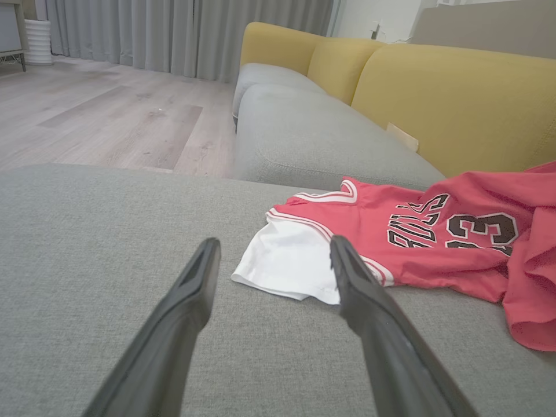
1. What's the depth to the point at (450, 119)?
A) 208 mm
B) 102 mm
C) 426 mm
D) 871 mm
D) 871 mm
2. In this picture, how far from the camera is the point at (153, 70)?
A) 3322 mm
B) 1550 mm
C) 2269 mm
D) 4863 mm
A) 3322 mm
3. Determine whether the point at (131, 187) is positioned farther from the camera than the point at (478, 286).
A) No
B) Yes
B) Yes
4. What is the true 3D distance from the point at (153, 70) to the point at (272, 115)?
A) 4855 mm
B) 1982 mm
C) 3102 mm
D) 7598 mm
C) 3102 mm
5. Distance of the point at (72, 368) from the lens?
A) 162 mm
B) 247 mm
A) 162 mm
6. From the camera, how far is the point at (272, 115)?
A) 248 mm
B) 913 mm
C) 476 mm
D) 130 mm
B) 913 mm
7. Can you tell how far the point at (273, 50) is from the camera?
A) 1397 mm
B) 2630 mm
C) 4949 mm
B) 2630 mm
